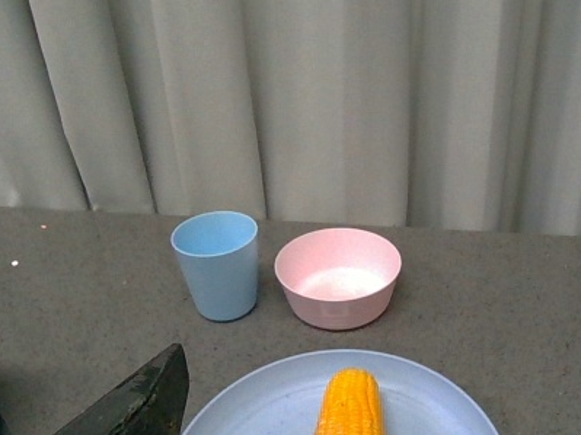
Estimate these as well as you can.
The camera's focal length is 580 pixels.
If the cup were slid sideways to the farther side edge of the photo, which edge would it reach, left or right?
right
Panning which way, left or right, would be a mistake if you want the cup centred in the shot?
right
